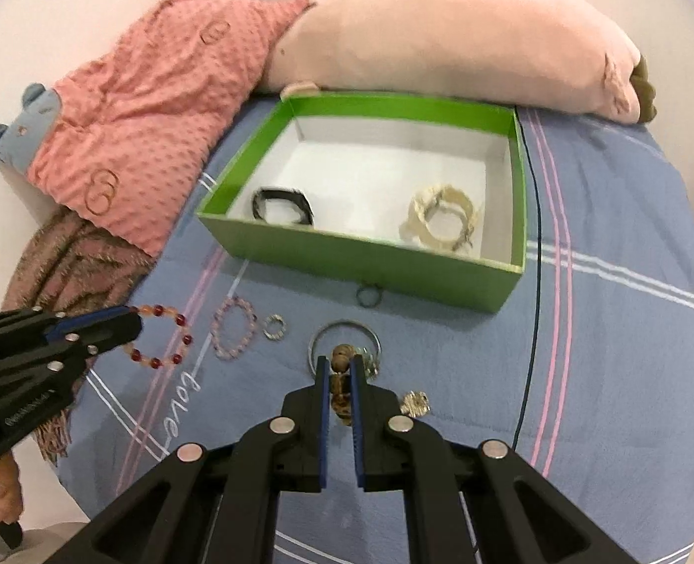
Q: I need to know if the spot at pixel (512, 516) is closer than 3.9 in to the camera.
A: yes
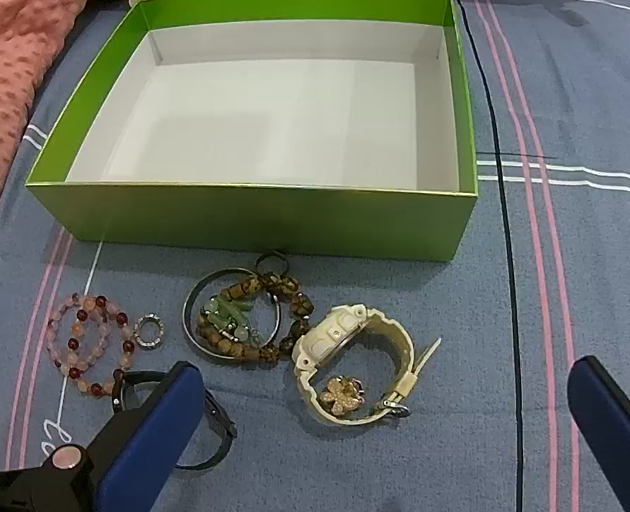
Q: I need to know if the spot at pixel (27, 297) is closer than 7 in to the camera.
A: no
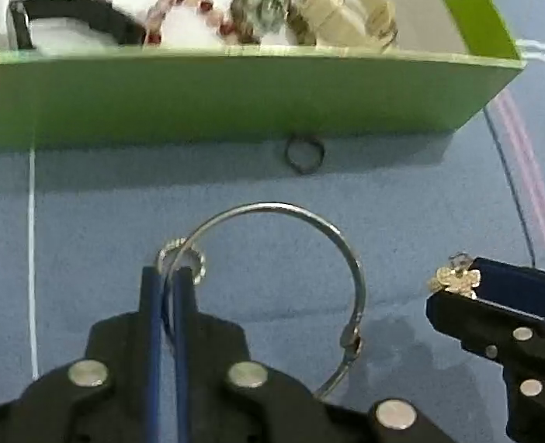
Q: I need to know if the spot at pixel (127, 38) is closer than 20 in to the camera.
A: yes
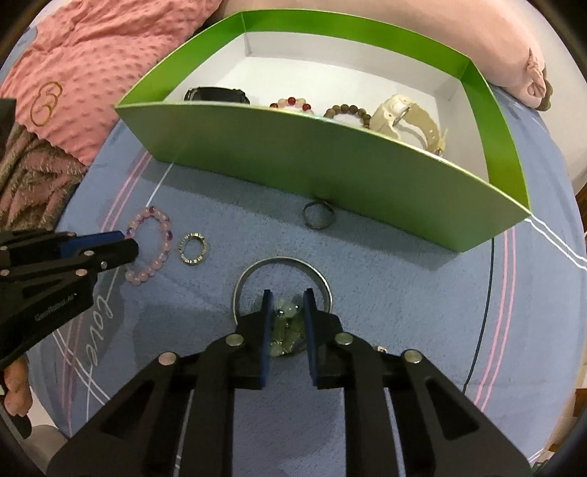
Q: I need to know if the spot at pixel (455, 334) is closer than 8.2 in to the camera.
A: yes
